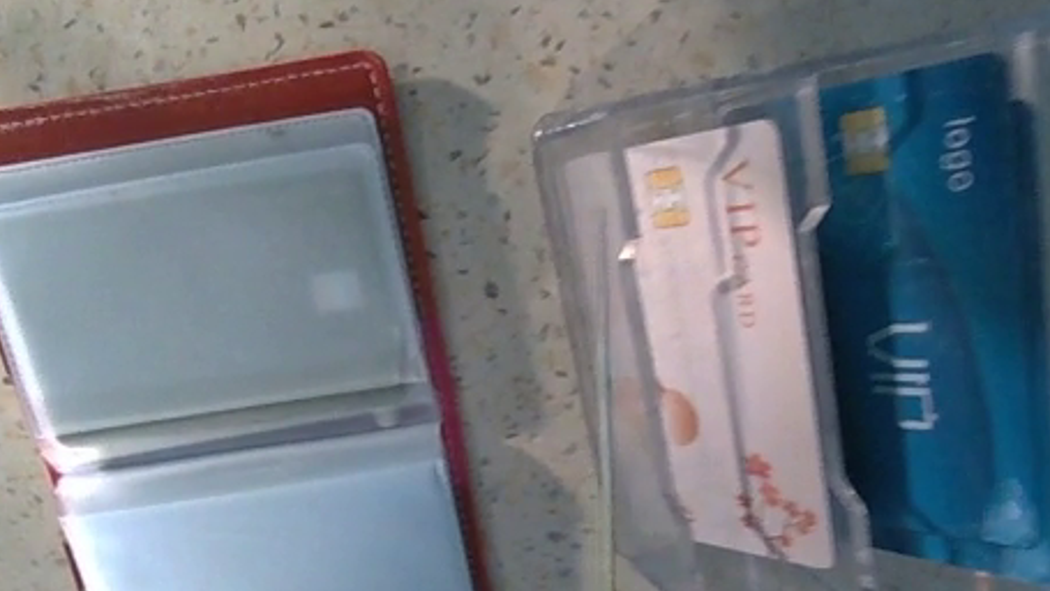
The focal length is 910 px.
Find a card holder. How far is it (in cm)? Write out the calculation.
Pixel: (195, 250)
Edges: (40, 446), (446, 360)
Apparent span = sqrt((446 - 40)**2 + (446 - 360)**2) = 415 px
Real span ~ 9.9 cm
Distance from the camera = focal length * real span / apparent span = 910 * 9.9 / 415 = 21.7 cm
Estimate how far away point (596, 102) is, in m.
0.196
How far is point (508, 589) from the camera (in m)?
0.230
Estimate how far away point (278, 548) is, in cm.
21.7
